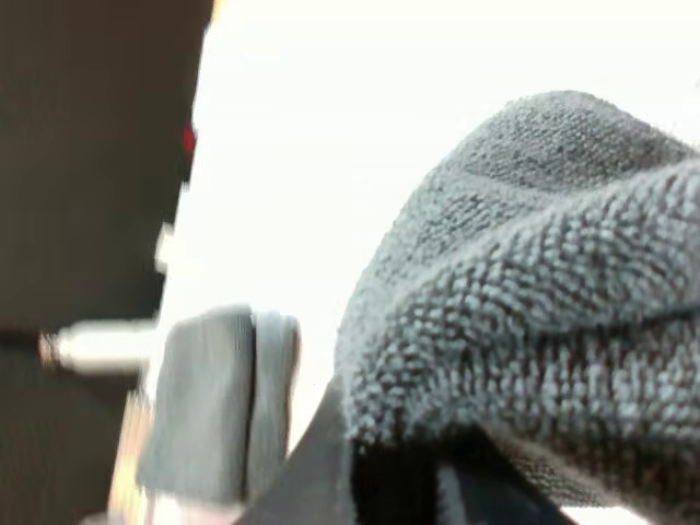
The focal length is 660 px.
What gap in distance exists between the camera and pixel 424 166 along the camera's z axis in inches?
17.19

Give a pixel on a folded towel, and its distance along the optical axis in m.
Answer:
(219, 404), 0.468 m

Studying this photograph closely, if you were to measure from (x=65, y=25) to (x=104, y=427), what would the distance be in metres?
0.664

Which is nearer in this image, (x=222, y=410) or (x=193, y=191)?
(x=222, y=410)

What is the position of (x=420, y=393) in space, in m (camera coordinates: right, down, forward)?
(0.008, 0.015, 0.086)

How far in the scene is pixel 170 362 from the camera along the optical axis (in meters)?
0.545

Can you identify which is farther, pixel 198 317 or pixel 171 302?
pixel 171 302

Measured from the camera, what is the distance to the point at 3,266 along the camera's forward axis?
1001mm

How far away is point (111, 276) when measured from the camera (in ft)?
3.588

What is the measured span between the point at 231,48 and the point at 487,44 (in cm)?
35.4

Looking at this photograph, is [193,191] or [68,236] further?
[68,236]

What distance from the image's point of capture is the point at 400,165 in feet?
1.491

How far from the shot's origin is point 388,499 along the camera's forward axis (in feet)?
0.283

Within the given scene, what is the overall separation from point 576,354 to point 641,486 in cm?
2.0

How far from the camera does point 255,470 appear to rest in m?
0.469

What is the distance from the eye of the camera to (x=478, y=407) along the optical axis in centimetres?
8.6

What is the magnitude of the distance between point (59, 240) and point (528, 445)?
1061mm

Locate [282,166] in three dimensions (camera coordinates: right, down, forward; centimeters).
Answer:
(-6.4, -9.1, 56.8)
